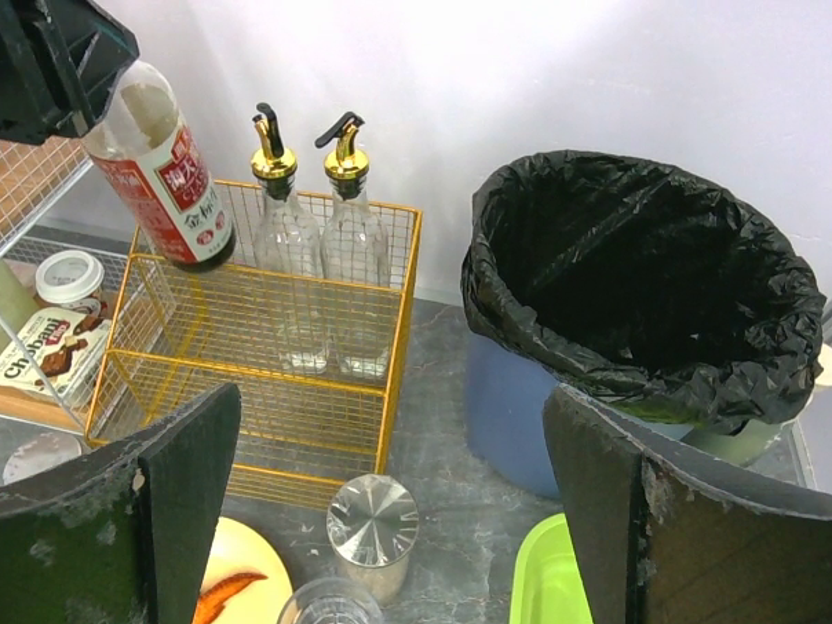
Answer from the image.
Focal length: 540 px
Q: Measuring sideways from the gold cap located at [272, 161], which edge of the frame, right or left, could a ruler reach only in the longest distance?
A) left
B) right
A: B
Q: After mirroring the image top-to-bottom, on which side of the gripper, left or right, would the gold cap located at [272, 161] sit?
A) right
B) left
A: B
